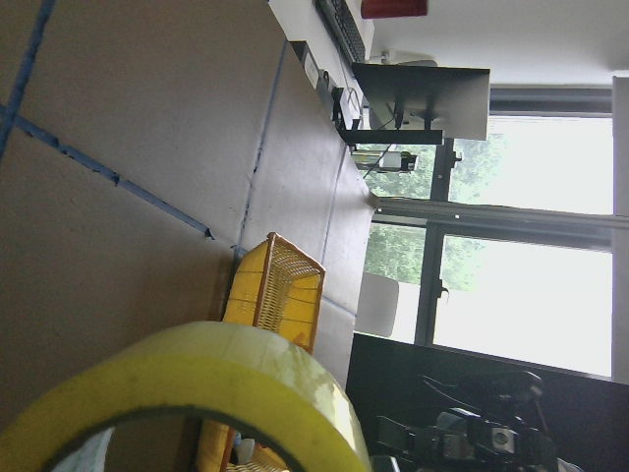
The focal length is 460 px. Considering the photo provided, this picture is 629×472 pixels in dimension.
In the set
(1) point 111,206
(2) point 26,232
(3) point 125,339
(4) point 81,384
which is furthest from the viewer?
(3) point 125,339

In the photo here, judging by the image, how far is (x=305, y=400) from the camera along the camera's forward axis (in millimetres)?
105

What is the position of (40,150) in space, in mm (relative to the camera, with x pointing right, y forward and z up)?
(-241, 401, 77)

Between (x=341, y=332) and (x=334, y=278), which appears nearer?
(x=334, y=278)

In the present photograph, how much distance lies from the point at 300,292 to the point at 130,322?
44.3 centimetres

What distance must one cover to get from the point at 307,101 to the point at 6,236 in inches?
26.61

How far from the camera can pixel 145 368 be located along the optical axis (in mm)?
103

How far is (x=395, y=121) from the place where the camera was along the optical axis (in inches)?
53.57

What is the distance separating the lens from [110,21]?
17.98 inches

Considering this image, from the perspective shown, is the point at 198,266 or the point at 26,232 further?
the point at 198,266

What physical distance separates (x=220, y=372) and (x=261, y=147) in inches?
27.64

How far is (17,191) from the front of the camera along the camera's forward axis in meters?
0.39

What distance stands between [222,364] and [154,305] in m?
0.49

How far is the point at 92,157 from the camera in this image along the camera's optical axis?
453 millimetres

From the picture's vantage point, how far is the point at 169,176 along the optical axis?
565 millimetres

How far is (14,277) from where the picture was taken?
1.280 feet

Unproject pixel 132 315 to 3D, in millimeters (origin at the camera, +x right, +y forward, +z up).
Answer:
(-211, 527, -88)

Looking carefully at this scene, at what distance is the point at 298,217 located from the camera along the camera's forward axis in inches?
37.98

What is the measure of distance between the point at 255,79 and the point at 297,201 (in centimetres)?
28.7

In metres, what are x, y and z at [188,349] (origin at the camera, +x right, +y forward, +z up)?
(-0.030, 0.109, -0.026)

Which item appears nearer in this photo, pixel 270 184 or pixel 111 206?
pixel 111 206

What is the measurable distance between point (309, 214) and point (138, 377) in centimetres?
92.0

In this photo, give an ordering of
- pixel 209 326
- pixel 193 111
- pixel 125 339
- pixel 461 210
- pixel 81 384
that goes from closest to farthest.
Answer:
pixel 81 384 → pixel 209 326 → pixel 125 339 → pixel 193 111 → pixel 461 210
